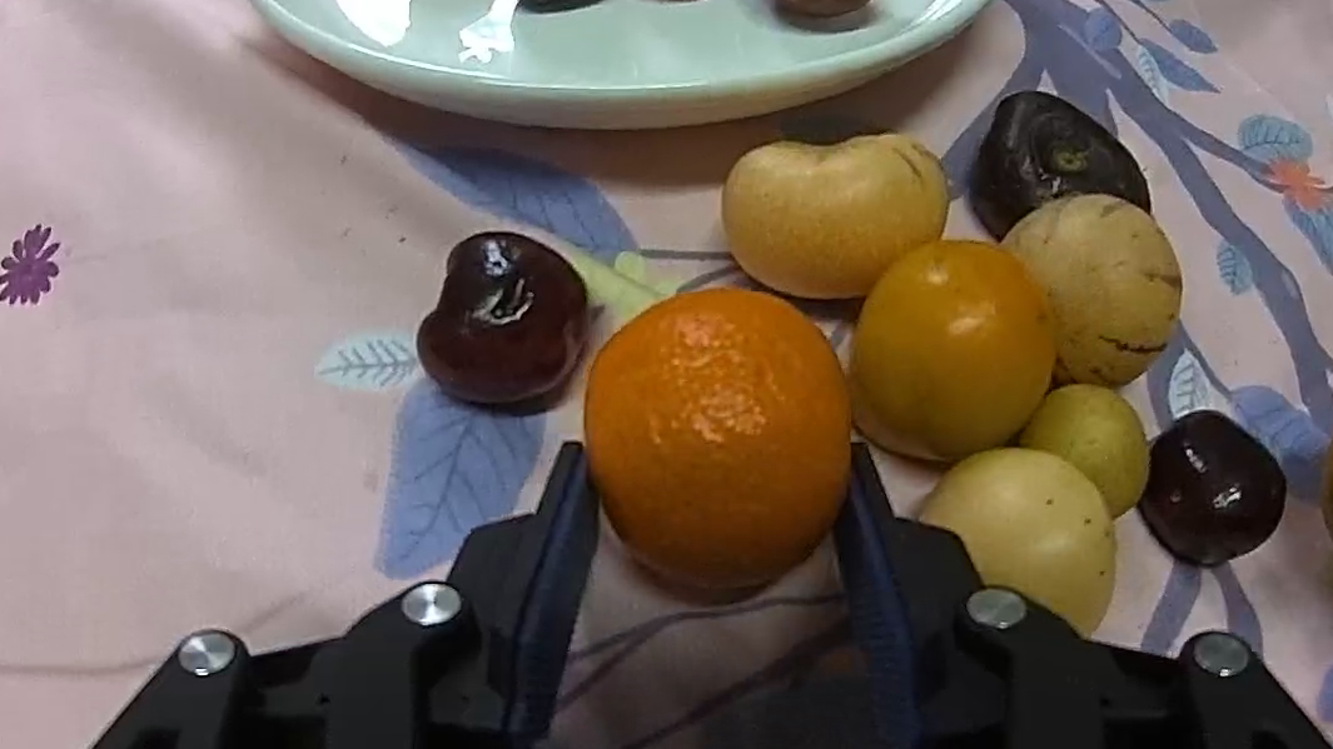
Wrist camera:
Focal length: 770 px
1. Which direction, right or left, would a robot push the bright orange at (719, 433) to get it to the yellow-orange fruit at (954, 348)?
right
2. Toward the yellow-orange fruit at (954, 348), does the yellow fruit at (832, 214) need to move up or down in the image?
down
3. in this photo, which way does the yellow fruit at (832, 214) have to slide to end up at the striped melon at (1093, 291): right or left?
right
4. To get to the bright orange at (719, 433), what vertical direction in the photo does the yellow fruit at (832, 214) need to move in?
down
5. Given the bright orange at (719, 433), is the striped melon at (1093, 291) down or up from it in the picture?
up
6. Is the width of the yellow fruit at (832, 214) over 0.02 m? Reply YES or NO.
YES
